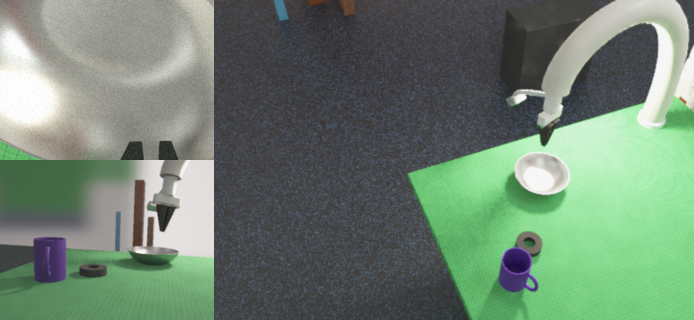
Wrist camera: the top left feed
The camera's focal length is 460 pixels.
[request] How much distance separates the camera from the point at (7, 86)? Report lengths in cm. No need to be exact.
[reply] 27 centimetres
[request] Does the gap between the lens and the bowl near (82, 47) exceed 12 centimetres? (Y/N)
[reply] Y
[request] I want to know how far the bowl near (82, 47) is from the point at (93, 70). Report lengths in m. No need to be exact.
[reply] 0.02 metres
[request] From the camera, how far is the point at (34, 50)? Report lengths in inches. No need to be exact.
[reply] 11 inches
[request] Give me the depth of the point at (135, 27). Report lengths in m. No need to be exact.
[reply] 0.24 metres
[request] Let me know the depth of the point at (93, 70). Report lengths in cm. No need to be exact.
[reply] 27 centimetres
